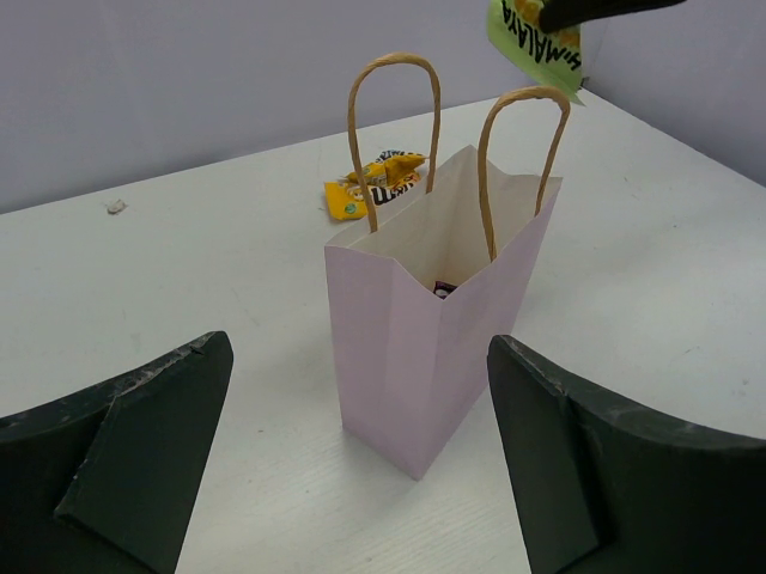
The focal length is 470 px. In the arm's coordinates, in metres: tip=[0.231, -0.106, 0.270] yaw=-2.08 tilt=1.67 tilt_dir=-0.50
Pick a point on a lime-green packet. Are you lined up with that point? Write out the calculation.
Lime-green packet: pixel (548, 59)
Going straight down, the gripper lands at: (357, 571)
Error right in the picture ≈ 0.121 m
Error up in the picture ≈ 0.244 m
Picture right, in the arm's axes = (cos(yaw), sin(yaw)) = (cos(-2.08), sin(-2.08)) = (-0.487, -0.873)
Picture up, in the arm's axes = (-sin(yaw), cos(yaw)) = (0.873, -0.487)
Move = error right * picture right + error up * picture up = 0.121 * (-0.487, -0.873) + 0.244 * (0.873, -0.487) = (0.154, -0.224) m
Target = tip + move = (0.231, -0.106) + (0.154, -0.224) = (0.385, -0.330) m
Length of the move = sqrt(0.154^2 + (-0.224)^2) = 0.272 m
Lined up (within 0.02 m)? 0.272 >= 0.02, so no
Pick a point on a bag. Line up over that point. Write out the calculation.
Bag: pixel (408, 346)
Going straight down, the gripper lands at: (357, 571)
Error right in the picture ≈ 0.027 m
Error up in the picture ≈ 0.079 m
Picture right, in the arm's axes = (cos(yaw), sin(yaw)) = (cos(-2.08), sin(-2.08)) = (-0.487, -0.873)
Picture up, in the arm's axes = (-sin(yaw), cos(yaw)) = (0.873, -0.487)
Move = error right * picture right + error up * picture up = 0.027 * (-0.487, -0.873) + 0.079 * (0.873, -0.487) = (0.056, -0.062) m
Target = tip + move = (0.231, -0.106) + (0.056, -0.062) = (0.287, -0.168) m
Length of the move = sqrt(0.056^2 + (-0.062)^2) = 0.084 m
Lined up already (within 0.02 m)? 0.084 >= 0.02, so no
